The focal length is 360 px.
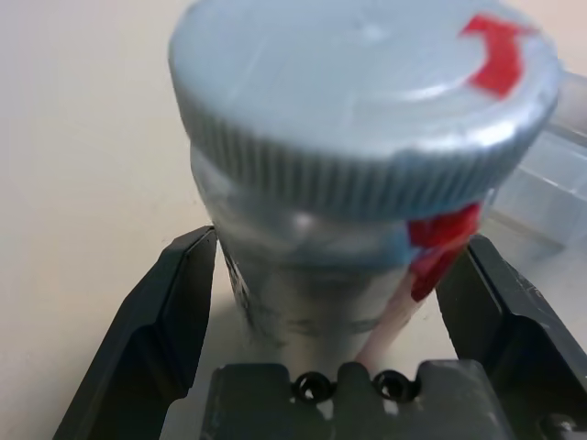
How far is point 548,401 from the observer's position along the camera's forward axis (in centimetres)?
6.8

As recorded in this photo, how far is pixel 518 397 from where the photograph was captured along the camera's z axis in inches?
2.92

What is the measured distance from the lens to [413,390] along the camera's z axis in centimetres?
6.0

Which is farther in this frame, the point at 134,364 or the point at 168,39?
the point at 168,39

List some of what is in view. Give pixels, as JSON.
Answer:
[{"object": "pale counter", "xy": [82, 137]}, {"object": "clear box", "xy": [551, 184]}, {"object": "bottle", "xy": [348, 184]}]

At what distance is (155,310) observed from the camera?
7.9cm

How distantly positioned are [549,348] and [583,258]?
0.112 meters

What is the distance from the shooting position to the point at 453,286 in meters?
0.099

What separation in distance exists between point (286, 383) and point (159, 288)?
40 millimetres

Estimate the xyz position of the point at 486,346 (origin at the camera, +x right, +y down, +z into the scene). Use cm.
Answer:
(4.4, 2.8, 8.2)

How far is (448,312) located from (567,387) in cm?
3.8

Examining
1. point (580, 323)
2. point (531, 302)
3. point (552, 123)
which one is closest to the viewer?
point (531, 302)

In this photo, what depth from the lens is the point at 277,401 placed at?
58mm

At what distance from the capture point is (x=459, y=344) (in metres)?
0.094

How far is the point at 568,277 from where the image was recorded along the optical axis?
0.145 m

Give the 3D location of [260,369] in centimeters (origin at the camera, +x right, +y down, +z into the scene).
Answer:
(-0.6, 2.6, 6.4)

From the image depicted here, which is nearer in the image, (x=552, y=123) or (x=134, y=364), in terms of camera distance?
(x=134, y=364)
